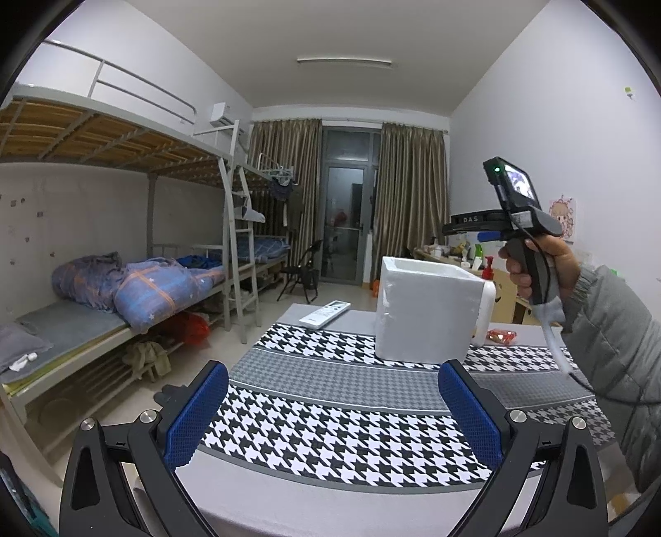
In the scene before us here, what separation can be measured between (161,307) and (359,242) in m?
3.468

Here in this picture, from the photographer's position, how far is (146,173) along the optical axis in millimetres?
1817

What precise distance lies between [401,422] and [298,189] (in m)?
3.780

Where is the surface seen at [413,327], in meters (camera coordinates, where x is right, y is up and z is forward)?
(0.137, -0.067, 0.411)

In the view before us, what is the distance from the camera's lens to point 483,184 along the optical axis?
244.7 cm

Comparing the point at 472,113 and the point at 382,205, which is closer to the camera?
the point at 472,113

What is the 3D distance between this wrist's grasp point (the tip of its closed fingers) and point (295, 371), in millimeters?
274

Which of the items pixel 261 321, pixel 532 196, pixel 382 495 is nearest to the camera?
pixel 382 495

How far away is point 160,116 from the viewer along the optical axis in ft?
5.681

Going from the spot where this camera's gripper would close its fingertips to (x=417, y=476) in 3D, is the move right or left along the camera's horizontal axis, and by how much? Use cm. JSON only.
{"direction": "right", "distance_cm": 8.5}

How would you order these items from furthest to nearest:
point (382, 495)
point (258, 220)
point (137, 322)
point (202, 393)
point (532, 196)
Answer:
1. point (258, 220)
2. point (137, 322)
3. point (532, 196)
4. point (382, 495)
5. point (202, 393)

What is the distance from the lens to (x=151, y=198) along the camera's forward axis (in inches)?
77.74

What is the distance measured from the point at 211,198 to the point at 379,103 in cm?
305.1

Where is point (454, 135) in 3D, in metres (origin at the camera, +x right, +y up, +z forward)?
(1.960, 2.446, 3.212)

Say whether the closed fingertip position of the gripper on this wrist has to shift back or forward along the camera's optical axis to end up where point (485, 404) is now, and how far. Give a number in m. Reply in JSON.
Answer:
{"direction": "back", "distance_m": 0.058}

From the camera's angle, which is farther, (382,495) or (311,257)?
(311,257)

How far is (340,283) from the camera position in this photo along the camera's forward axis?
4319mm

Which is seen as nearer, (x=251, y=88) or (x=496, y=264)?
(x=496, y=264)

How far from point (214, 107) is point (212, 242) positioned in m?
1.976

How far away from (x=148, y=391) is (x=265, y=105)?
456.8 cm

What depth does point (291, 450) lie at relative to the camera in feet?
0.736

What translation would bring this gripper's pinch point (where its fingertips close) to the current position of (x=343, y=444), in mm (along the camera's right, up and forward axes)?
(13, -136, 108)

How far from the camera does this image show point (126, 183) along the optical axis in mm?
1602

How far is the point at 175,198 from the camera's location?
2373mm

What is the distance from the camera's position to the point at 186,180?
2445mm

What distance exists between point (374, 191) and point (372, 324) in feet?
12.313

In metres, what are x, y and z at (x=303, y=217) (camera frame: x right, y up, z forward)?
(-0.460, 1.121, 3.936)
